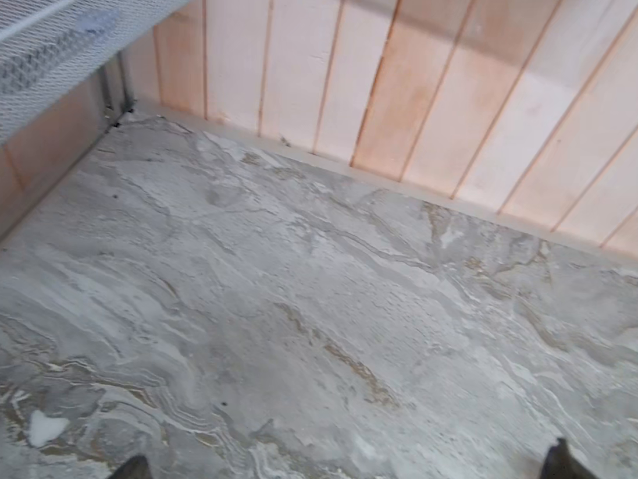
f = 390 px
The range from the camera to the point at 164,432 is 25.2 centimeters.
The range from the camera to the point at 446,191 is 46.2 centimeters.
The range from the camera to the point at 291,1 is 36.9 centimeters.
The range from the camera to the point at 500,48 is 35.5 centimeters.
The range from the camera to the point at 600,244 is 47.7 centimeters.
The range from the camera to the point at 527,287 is 38.6 centimeters.
